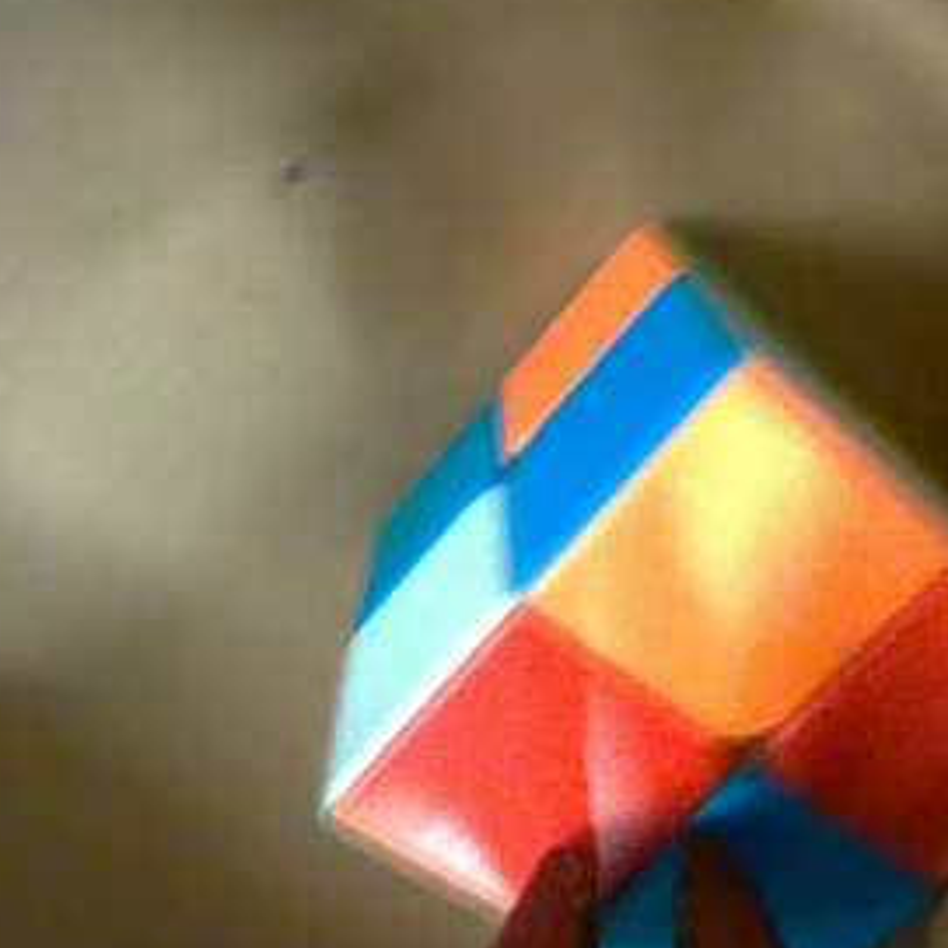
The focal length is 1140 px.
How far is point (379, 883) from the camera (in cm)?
15.9
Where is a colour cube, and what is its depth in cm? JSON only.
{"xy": [697, 634], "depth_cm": 8.6}
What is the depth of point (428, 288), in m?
0.13
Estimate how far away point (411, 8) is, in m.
0.11
